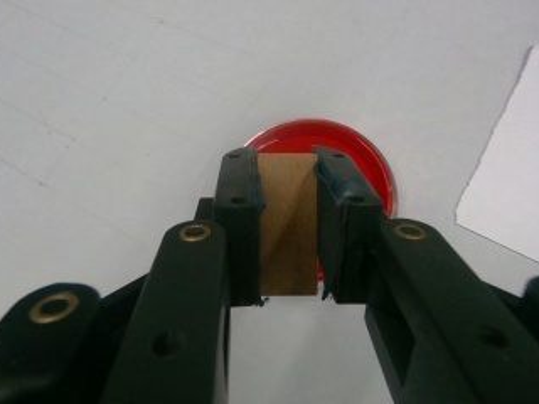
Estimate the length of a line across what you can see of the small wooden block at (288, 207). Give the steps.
True size: about 3.9 cm
Endpoints: (287, 153), (290, 294)
Size in pixels = sqrt((290 - 287)^2 + (294 - 153)^2) = 141 px
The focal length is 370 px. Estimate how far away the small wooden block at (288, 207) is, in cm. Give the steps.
Distance from the camera = focal length * true size / size in pixels = 370 * 3.9 / 141 = 10.2 cm
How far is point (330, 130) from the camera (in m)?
0.170
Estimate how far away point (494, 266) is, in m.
0.156
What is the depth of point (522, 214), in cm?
16.1
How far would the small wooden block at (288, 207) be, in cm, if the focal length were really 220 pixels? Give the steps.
Distance from the camera = focal length * true size / size in pixels = 220 * 3.9 / 141 = 6.1 cm
